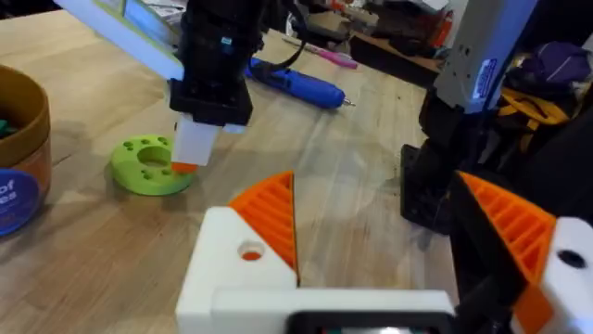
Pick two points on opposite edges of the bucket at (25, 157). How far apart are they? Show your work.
Physical size ≈ 12.3 cm
Edge pixels: (25, 75), (25, 223)
Size in the image = 223 - 75 = 148 px
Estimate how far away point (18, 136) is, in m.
0.228
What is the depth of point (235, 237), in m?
0.113
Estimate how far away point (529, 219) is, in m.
0.130
